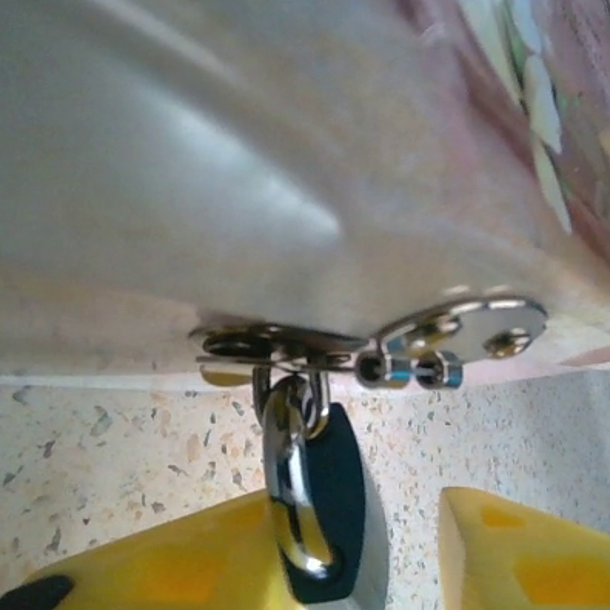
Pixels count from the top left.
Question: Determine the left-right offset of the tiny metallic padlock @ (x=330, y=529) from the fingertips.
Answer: 5 millimeters left

